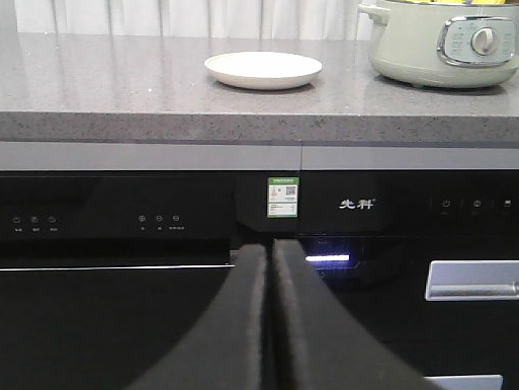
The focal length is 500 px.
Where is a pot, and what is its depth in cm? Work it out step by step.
Pixel: (465, 45)
Endpoints: (447, 3), (447, 86)
Apparent size = 86 - 3 = 83 px
True size: about 12.3 cm
Distance from the camera = focal length * true size / apparent size = 500 * 12.3 / 83 = 74.1 cm
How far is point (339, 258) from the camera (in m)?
0.780
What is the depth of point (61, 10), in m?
1.237
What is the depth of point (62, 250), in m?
0.744
